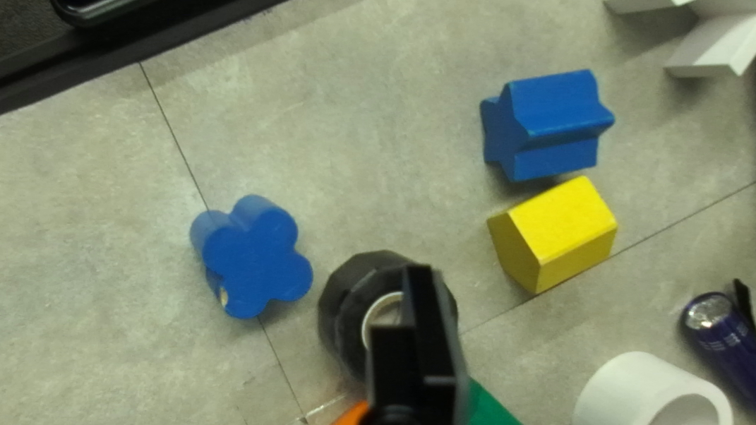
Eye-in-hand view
Question: Approaching the yellow block seen at 556,232 to sweep it over to the black tape roll: come at it from the left or right, in camera terms?
[A] left [B] right
Answer: B

Question: To slide the blue clover-shaped block seen at 260,272 toward the yellow block seen at 556,232, which way should I push it, left or right, from the camera's view?
[A] left [B] right
Answer: B

Question: After a left-right mirror of this image, would the blue clover-shaped block seen at 260,272 sit in the left or right half?
[A] right [B] left
Answer: A

